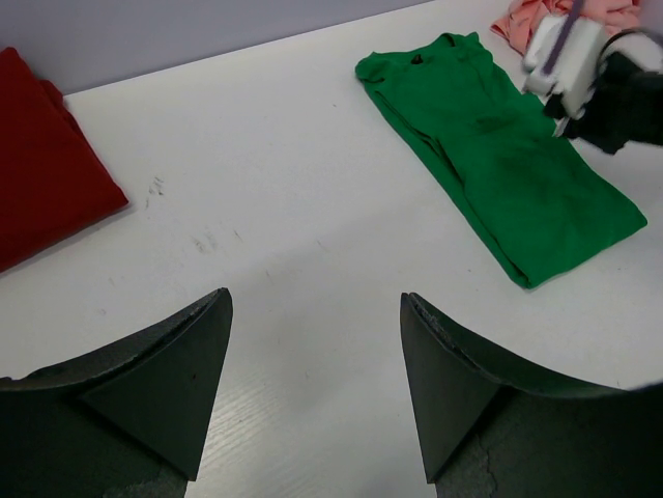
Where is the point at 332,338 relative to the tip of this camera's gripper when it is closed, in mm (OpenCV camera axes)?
(8, 64, 233)

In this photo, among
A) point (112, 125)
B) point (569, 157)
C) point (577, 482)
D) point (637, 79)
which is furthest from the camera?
point (569, 157)

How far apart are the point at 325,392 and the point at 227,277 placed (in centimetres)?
14.4

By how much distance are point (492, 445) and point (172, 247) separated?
38.7 centimetres

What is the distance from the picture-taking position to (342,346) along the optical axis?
0.38 meters

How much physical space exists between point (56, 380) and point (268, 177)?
40.5 centimetres

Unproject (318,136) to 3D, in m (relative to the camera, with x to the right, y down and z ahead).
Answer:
(-0.014, -0.141, 0.495)

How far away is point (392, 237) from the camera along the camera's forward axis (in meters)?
0.44

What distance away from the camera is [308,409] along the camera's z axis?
350 millimetres

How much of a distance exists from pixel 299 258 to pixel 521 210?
0.27 metres

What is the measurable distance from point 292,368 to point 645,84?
0.37 meters

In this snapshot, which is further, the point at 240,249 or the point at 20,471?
the point at 240,249

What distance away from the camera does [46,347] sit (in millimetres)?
345

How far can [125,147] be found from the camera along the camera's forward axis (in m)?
0.45

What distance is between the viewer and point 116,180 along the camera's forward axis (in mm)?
430

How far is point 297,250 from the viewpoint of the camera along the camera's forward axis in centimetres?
42.0

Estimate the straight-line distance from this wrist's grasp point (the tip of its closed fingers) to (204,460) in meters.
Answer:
0.25

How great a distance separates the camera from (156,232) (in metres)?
0.41

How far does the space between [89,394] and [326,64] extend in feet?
1.87

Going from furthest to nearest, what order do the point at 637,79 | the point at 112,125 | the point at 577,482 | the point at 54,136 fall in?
1. the point at 112,125
2. the point at 54,136
3. the point at 637,79
4. the point at 577,482

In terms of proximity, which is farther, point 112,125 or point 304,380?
point 112,125

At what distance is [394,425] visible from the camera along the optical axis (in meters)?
0.35

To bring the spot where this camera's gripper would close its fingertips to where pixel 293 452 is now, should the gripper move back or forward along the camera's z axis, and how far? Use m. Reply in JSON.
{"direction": "forward", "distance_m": 0.184}

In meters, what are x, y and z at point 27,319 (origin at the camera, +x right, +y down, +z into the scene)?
(-0.267, 0.059, 0.354)

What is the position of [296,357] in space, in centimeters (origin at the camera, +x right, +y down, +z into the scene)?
(-3.0, 9.6, 37.0)

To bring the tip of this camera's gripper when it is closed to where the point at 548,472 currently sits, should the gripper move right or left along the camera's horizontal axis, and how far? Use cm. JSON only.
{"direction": "right", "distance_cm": 3.6}

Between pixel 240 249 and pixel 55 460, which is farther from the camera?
pixel 240 249
